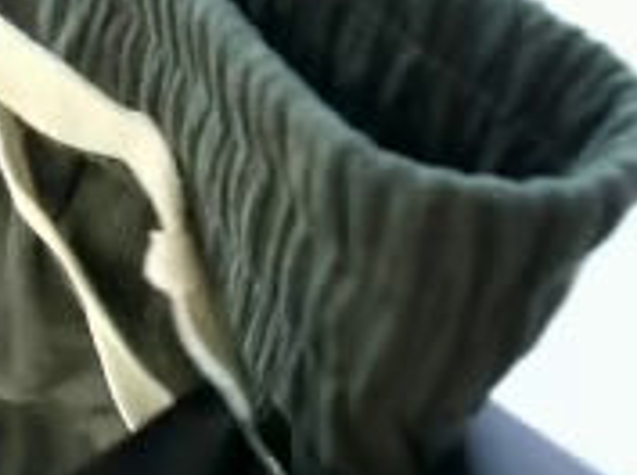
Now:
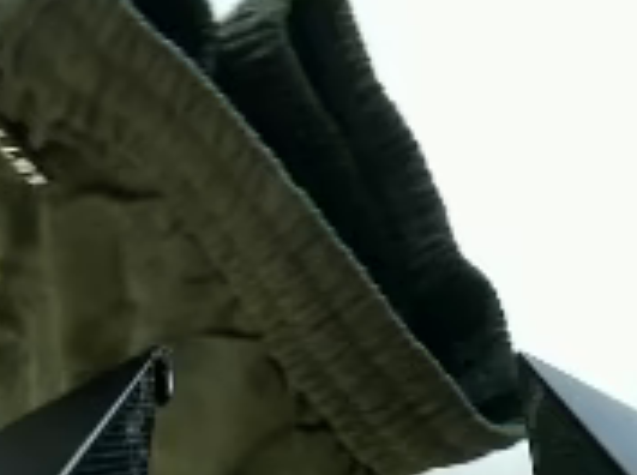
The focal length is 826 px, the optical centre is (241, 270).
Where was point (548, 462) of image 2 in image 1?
on the gripper
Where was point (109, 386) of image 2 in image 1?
on the gripper
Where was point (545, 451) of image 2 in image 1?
on the gripper
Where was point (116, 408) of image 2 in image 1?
on the gripper
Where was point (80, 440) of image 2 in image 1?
on the gripper
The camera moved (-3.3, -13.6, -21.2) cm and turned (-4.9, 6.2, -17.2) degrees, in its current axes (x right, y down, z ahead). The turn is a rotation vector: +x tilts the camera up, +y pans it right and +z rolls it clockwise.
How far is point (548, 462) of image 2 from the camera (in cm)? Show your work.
Same point in image 1: it moves with the camera, so can't triangulate
Depth by eye ≈ 14.6 cm
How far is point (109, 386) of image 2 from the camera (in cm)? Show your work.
Same point in image 1: it moves with the camera, so can't triangulate
Depth by eye ≈ 14.5 cm
